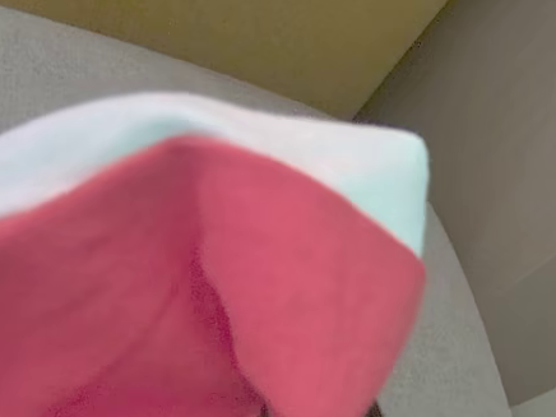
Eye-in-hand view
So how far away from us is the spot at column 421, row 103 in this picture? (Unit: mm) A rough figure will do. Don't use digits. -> Four hundred sixty-seven millimetres
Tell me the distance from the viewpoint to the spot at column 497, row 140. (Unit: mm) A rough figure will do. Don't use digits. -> Four hundred four millimetres
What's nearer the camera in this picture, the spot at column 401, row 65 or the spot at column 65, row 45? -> The spot at column 65, row 45
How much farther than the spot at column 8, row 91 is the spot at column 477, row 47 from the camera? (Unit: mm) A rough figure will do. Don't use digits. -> One hundred sixty-seven millimetres
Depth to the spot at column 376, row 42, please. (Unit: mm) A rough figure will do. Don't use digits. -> Four hundred fifteen millimetres
